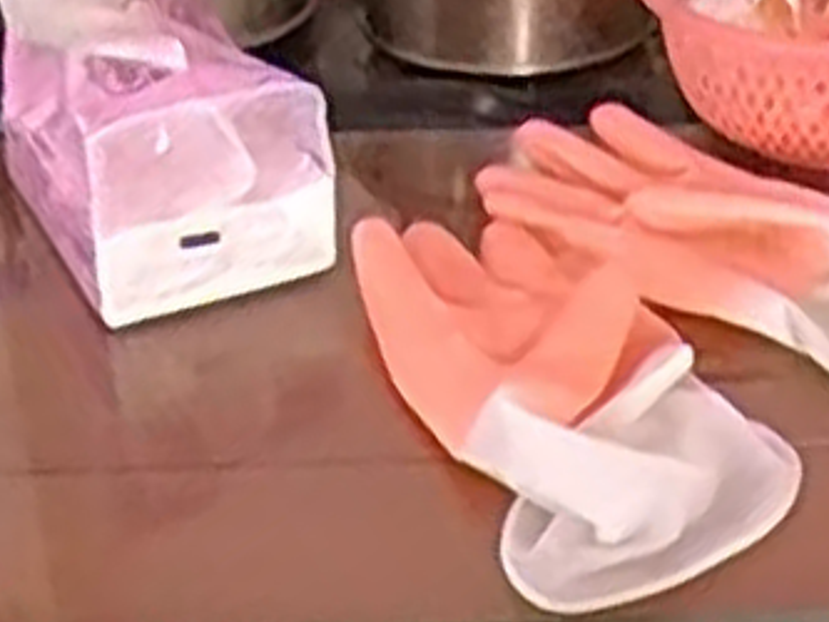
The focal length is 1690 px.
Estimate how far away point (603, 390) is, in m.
0.561
